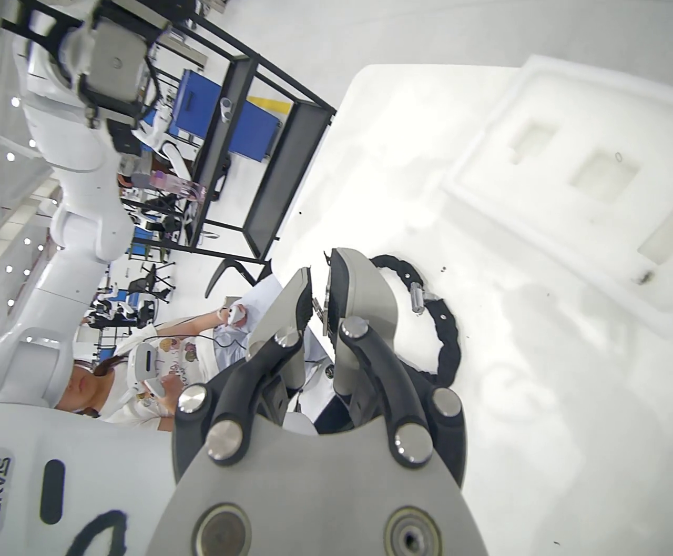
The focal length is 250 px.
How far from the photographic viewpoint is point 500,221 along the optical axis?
305 millimetres

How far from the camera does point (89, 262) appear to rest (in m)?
0.432

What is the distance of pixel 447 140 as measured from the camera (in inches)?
16.27

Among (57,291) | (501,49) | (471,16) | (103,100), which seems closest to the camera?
(103,100)

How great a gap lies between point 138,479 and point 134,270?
4.681 metres

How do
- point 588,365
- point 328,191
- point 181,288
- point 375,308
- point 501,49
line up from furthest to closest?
1. point 181,288
2. point 501,49
3. point 328,191
4. point 588,365
5. point 375,308

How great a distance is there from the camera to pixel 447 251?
390 mm

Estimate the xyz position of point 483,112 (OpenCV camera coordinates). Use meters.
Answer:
(0.243, -0.241, 0.373)

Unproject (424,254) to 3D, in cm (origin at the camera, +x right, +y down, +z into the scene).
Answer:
(16.0, -2.1, 41.9)

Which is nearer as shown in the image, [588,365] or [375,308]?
[375,308]

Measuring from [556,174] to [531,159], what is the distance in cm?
3.6

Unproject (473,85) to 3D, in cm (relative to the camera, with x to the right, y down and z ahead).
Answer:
(23.8, -29.8, 39.0)

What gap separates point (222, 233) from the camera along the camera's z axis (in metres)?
2.937

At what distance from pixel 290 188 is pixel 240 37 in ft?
14.450

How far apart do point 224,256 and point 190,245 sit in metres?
0.147

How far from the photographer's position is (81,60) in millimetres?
186

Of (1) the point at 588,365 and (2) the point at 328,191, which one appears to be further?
(2) the point at 328,191

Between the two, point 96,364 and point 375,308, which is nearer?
point 375,308

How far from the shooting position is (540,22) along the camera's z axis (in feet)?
2.705

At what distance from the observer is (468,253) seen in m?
0.367

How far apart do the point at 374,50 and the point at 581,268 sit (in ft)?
5.992

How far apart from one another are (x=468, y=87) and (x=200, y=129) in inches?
77.80

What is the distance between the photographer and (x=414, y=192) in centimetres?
44.9
